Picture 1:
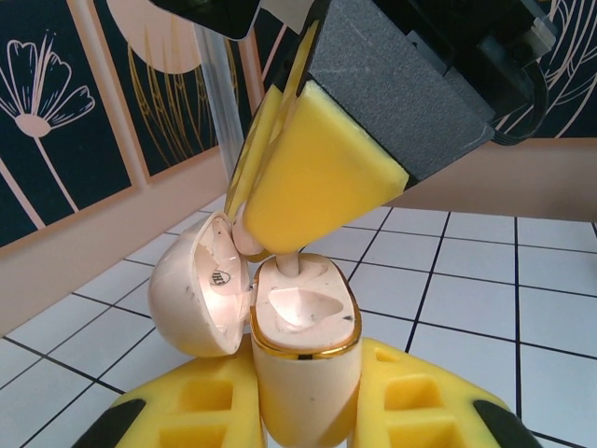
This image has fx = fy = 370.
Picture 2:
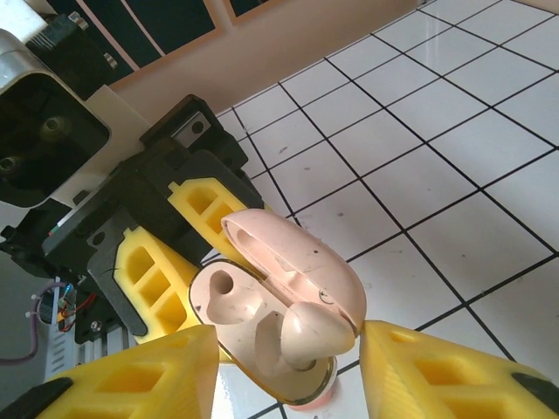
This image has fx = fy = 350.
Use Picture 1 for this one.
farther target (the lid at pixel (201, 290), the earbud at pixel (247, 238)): The earbud
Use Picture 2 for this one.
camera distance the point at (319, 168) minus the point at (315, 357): 398 mm
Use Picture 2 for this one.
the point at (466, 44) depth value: 547 mm
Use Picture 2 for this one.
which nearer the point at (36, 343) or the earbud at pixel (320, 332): The earbud at pixel (320, 332)
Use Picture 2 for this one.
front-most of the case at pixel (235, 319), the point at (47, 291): The case at pixel (235, 319)
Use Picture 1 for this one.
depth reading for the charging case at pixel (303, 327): 75 mm
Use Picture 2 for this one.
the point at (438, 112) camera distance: 481 mm
